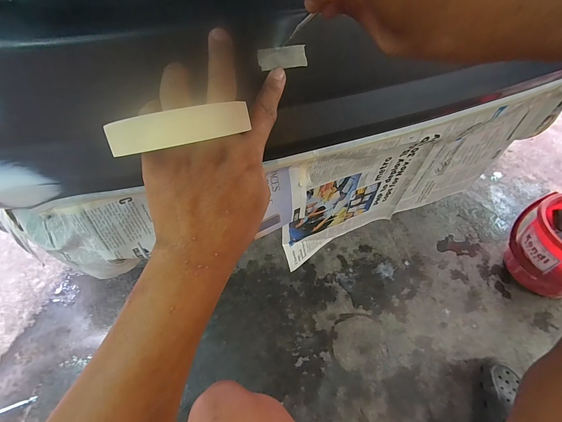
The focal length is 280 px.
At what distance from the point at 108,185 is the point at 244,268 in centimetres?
67.5

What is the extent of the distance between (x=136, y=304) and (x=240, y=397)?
394 millimetres

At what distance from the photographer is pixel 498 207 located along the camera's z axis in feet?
3.43

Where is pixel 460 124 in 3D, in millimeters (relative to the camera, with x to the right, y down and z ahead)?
(268, -129, 418)

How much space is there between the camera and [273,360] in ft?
2.50

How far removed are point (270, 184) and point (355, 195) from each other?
20.7 cm

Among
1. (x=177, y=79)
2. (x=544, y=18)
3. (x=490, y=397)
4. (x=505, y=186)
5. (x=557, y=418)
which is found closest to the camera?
(x=544, y=18)

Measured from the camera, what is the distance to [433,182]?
0.62 meters

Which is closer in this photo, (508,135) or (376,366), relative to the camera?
(508,135)

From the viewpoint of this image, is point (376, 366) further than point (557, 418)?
Yes

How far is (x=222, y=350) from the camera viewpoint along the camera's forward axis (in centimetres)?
79.1

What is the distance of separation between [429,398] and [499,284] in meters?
0.43

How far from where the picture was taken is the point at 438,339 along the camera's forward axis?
0.77 meters

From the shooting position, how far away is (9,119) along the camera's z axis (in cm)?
22.9

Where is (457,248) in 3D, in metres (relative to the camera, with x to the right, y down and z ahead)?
(0.598, 0.127, 0.948)

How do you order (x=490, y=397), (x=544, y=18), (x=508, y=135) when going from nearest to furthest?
(x=544, y=18) → (x=508, y=135) → (x=490, y=397)

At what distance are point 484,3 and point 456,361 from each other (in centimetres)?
87.3

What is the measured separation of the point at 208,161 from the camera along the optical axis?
20.3 centimetres

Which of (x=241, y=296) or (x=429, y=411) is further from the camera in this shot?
(x=241, y=296)

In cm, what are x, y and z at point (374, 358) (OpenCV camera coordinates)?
(25.1, 39.5, 75.1)

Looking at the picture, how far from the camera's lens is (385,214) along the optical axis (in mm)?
639

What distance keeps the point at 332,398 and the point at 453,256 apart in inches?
23.17

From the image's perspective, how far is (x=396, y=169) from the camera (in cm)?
50.1
